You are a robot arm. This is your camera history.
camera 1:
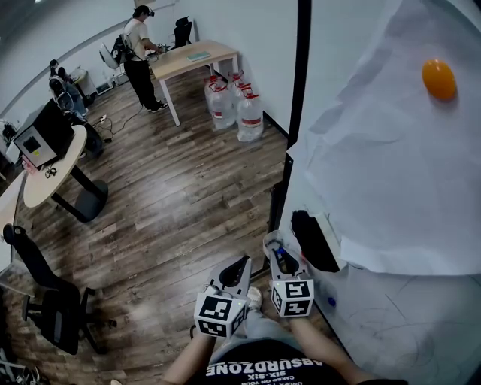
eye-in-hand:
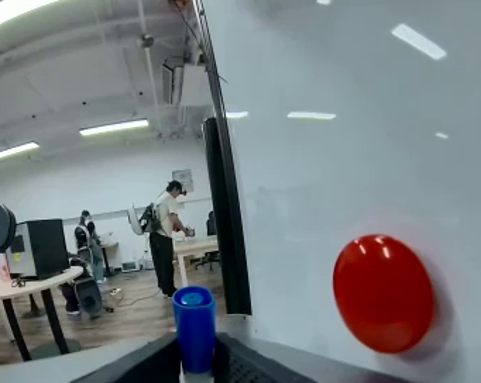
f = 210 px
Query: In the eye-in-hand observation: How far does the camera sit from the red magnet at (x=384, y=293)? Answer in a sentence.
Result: Along the camera's viewing axis, the red magnet at (x=384, y=293) is 0.04 meters out.
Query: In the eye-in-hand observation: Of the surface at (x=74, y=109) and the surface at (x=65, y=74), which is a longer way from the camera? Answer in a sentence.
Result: In terms of distance to the camera, between the surface at (x=74, y=109) and the surface at (x=65, y=74) the larger belongs to the surface at (x=74, y=109).
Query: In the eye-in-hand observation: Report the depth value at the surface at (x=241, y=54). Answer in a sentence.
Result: Looking through the camera, the surface at (x=241, y=54) is about 0.13 meters away.
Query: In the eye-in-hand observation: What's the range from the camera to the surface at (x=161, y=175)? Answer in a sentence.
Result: The surface at (x=161, y=175) lies at roughly 4.26 meters from the camera.
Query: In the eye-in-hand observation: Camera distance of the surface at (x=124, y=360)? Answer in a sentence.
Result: The photo places the surface at (x=124, y=360) at a depth of 0.06 meters.
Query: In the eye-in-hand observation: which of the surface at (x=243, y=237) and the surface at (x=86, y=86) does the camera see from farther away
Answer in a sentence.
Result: Out of the surface at (x=243, y=237) and the surface at (x=86, y=86), the one further from the camera is the surface at (x=86, y=86).
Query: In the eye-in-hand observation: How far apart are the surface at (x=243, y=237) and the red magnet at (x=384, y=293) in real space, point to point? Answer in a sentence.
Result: From the surface at (x=243, y=237) to the red magnet at (x=384, y=293) it is 0.13 meters.
